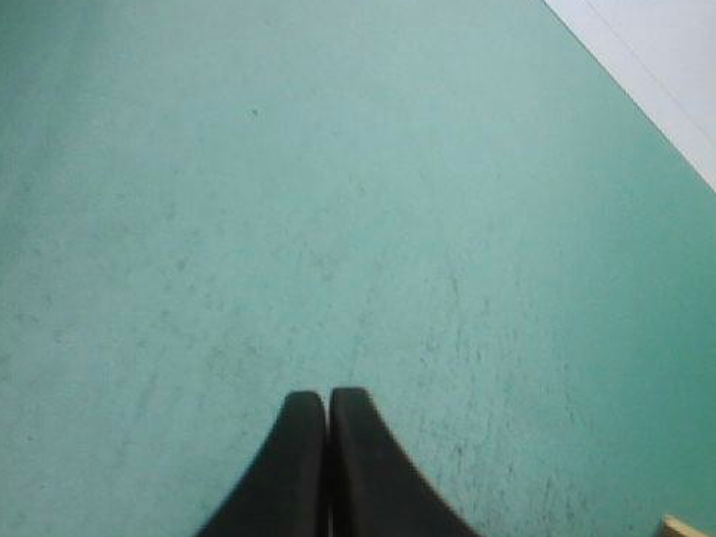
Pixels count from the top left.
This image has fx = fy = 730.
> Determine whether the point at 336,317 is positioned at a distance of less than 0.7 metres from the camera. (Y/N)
Y
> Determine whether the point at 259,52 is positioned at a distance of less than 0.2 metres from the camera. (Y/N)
N
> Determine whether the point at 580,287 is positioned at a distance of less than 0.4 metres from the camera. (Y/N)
N
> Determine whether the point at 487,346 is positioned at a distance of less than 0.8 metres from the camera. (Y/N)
Y
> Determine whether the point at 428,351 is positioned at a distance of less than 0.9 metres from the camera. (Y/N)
Y
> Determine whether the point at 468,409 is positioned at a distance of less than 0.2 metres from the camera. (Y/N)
N
